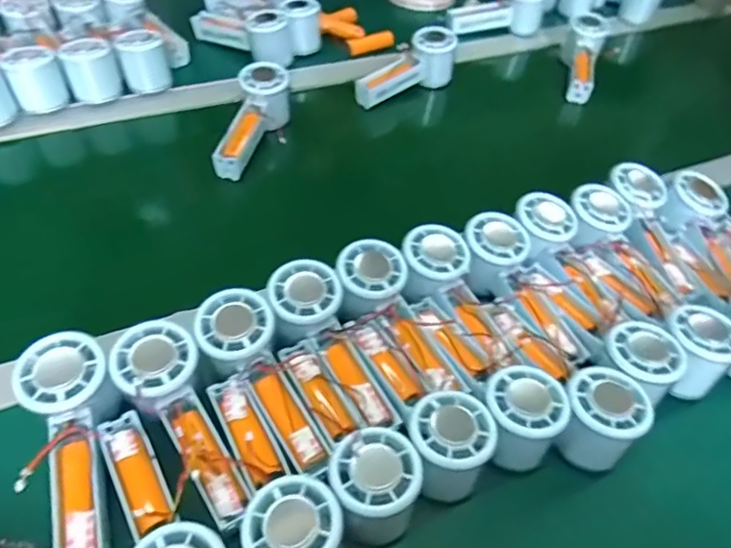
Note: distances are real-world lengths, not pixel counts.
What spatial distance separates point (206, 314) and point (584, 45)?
0.661 meters

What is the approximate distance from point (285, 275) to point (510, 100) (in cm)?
64.2

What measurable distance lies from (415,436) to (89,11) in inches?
27.43

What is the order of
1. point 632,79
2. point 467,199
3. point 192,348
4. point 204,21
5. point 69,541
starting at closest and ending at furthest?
1. point 69,541
2. point 192,348
3. point 204,21
4. point 467,199
5. point 632,79

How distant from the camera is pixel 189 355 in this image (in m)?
0.390

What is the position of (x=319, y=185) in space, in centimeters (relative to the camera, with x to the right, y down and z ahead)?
(-8.5, -16.6, 103.6)

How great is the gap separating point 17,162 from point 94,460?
474mm

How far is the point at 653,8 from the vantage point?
0.884m

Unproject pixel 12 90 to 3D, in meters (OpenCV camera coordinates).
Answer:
(-0.390, -0.203, 0.613)

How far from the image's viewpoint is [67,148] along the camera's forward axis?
692 mm

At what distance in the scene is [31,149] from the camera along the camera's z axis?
0.672m

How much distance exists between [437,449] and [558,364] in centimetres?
13.2

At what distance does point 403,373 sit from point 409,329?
39mm

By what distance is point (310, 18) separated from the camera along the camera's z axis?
29.00 inches

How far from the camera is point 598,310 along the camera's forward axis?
47.7cm

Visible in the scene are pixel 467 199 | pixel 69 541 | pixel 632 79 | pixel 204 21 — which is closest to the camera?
pixel 69 541

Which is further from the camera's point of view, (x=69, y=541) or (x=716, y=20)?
(x=716, y=20)

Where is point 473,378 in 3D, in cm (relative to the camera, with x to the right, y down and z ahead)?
(8.2, 7.9, 42.2)

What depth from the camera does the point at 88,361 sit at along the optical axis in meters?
0.378

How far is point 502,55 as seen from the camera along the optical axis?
0.889 m

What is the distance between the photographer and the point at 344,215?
1.053m

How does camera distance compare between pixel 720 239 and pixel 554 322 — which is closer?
pixel 554 322
